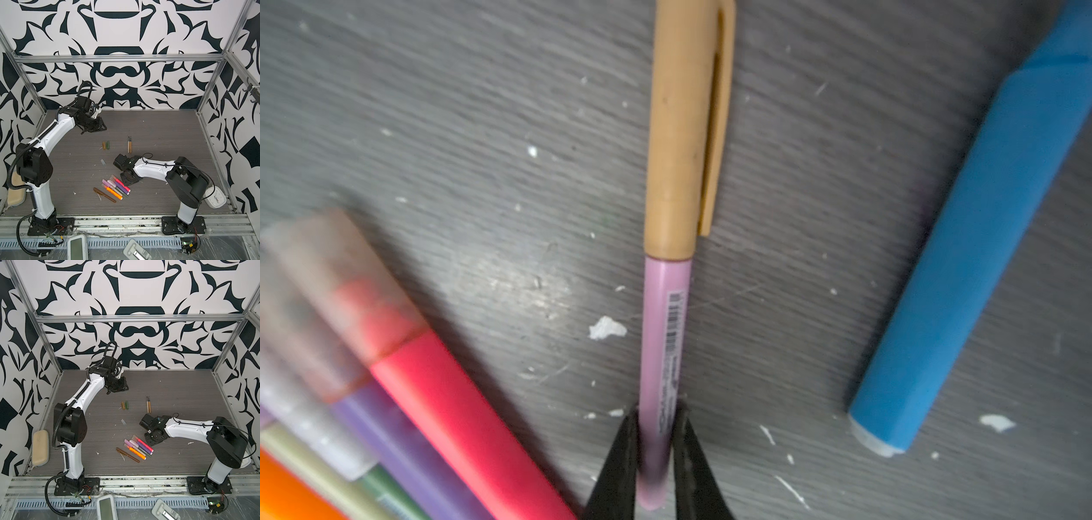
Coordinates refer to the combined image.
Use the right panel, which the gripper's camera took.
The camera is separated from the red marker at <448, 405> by 80 millimetres.
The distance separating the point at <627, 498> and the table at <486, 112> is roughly 90 millimetres.
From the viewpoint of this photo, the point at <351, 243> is 72 millimetres away.
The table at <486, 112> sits 72 millimetres from the camera.
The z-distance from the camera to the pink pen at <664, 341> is 75 millimetres.
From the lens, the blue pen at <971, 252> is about 71 millimetres away.
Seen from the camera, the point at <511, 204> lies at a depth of 77 millimetres.
